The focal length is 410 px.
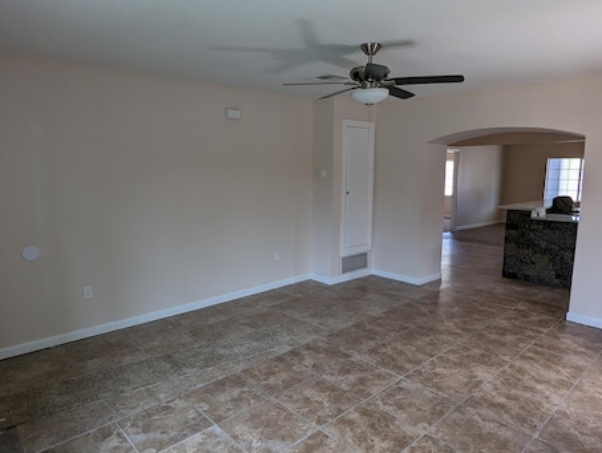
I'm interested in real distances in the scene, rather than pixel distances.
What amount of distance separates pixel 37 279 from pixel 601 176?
5.25 meters

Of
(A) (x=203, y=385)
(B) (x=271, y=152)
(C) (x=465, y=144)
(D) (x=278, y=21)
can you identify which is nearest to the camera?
(D) (x=278, y=21)

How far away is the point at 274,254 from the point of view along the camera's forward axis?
17.2 ft

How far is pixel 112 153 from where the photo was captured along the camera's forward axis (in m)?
3.71

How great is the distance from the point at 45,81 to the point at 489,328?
462 cm

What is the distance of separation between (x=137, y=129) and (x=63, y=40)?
111 cm

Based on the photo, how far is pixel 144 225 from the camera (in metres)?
3.99

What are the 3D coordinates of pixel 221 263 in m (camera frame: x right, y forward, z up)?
(-0.93, 4.69, -0.43)

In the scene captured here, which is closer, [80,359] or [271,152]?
[80,359]

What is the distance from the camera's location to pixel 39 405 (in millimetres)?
2666

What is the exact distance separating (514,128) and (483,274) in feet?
8.01

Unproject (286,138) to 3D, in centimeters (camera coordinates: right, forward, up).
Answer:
(-19, 515, 112)

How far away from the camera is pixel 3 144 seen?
3.14 metres

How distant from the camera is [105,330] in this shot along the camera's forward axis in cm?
385

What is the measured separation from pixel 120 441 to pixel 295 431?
1020 mm

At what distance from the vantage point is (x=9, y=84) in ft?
10.3

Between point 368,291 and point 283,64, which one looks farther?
point 368,291

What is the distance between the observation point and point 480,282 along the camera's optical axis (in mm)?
5690

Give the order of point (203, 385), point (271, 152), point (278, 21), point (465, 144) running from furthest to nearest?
point (465, 144), point (271, 152), point (203, 385), point (278, 21)

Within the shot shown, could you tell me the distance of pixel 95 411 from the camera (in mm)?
2625

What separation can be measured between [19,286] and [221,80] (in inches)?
104

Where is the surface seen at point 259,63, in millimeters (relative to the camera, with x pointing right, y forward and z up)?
(-358, 3436, 1402)

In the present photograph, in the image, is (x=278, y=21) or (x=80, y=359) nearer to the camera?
(x=278, y=21)
